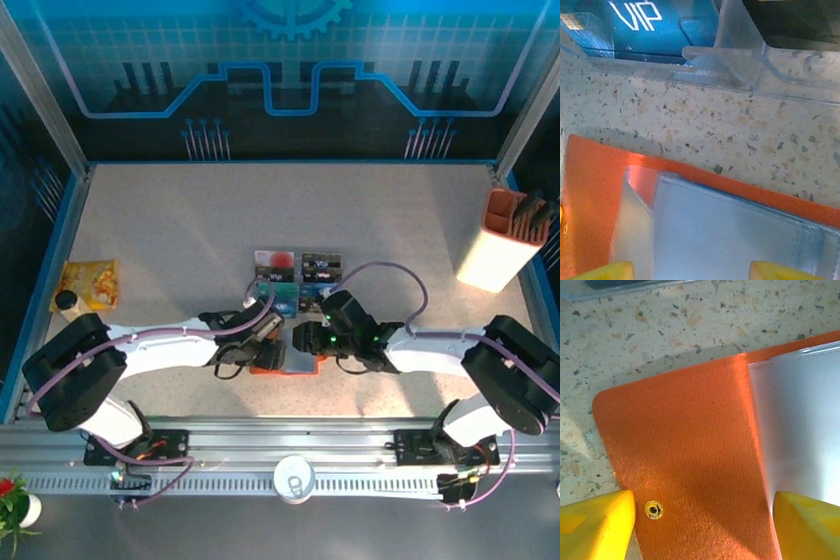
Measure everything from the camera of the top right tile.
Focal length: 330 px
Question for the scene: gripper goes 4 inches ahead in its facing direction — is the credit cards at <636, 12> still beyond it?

no

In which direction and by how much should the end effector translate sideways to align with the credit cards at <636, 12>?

Roughly 0.7 inches to the left for the credit cards at <636, 12>.

